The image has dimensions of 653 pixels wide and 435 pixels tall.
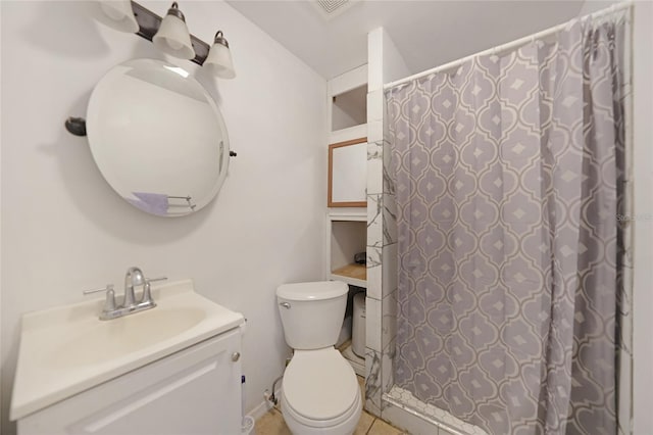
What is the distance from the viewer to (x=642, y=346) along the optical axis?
746 millimetres

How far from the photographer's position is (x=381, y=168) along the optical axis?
1.39 metres

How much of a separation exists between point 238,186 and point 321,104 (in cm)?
106

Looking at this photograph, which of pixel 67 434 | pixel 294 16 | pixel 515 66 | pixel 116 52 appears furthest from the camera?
pixel 294 16

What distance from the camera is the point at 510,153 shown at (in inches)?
40.9

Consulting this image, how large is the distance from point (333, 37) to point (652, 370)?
6.70ft

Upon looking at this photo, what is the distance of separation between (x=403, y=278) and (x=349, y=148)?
1.02m

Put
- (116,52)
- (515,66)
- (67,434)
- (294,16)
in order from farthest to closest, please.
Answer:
1. (294,16)
2. (515,66)
3. (116,52)
4. (67,434)

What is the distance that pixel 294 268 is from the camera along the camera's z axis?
1.61m

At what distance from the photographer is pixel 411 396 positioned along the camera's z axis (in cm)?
136

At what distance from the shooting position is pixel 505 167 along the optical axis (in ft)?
3.46

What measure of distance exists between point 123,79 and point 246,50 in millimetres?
693

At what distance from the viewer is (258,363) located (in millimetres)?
1357

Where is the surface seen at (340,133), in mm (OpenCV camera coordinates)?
(111, -681, 1831)

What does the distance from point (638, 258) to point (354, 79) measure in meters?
1.79

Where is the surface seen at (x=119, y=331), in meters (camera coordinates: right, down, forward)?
(-0.73, 0.40, 0.79)

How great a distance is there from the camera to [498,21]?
1.35m

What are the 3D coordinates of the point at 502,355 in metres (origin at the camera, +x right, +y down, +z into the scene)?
(0.85, 0.67, 1.09)

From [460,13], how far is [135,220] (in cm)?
197

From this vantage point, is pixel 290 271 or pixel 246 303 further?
pixel 290 271

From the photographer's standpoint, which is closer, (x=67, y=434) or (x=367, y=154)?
(x=67, y=434)

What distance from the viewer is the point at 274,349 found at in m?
1.46

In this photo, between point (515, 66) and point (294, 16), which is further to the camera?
point (294, 16)
